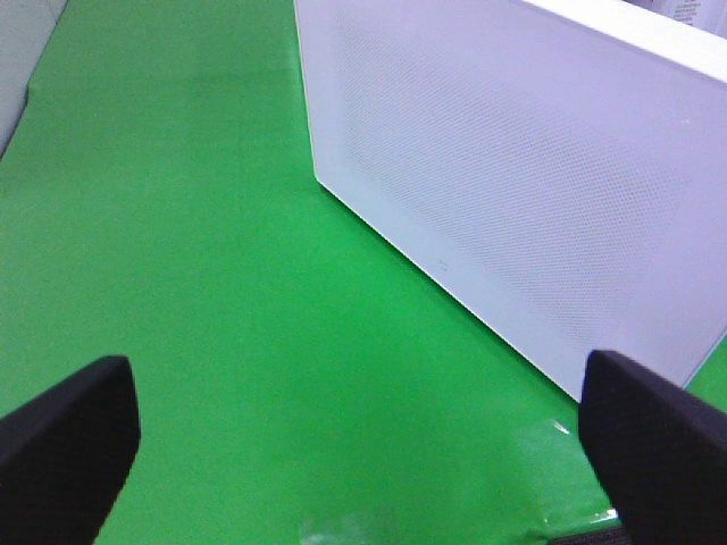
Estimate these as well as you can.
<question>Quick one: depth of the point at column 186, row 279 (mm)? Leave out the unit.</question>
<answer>486</answer>
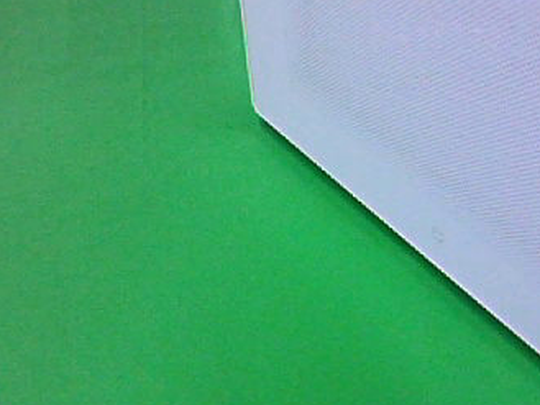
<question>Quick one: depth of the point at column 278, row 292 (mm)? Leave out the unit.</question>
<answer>459</answer>
